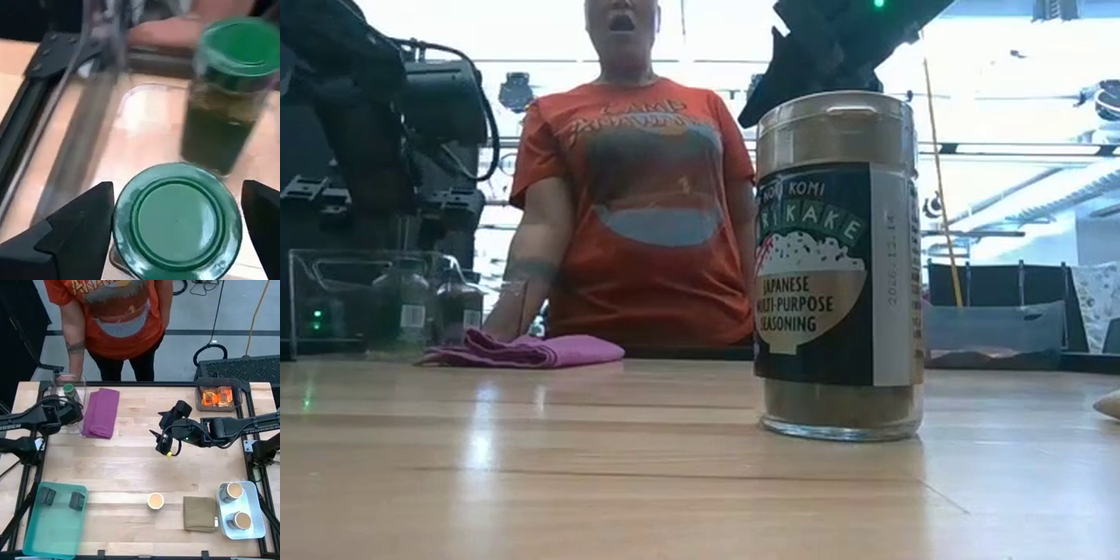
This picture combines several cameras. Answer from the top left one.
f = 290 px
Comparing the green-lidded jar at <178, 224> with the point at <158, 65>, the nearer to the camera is the green-lidded jar at <178, 224>.
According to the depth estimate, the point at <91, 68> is 265 mm from the camera.
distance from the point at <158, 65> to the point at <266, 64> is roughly 145 mm
